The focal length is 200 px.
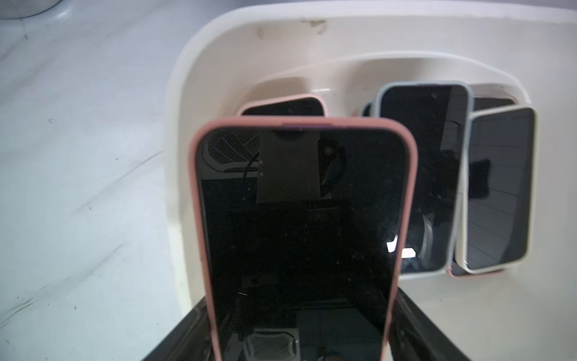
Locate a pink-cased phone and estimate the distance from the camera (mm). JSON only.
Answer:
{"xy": [300, 218], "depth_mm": 75}

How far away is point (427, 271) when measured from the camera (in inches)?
6.92

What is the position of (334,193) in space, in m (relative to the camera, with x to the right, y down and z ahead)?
(0.014, 0.004, 0.072)

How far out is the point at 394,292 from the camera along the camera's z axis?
0.079 metres

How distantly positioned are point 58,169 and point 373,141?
27.1 cm

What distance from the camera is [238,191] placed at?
7.1 cm

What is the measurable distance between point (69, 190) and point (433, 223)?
1.080 ft

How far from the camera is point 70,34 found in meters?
0.171

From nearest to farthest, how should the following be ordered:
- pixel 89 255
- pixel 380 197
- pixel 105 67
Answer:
pixel 380 197 < pixel 105 67 < pixel 89 255

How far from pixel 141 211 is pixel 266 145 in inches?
7.77

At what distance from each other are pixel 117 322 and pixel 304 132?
0.287m

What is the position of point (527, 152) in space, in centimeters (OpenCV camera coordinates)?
(21.4, -2.4, 18.6)

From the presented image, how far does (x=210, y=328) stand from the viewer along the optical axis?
0.078 m

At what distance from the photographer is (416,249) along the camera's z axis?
0.173 m

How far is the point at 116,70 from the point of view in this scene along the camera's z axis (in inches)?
7.02

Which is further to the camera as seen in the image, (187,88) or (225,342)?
(187,88)

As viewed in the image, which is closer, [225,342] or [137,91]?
[225,342]

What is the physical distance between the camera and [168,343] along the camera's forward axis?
61mm
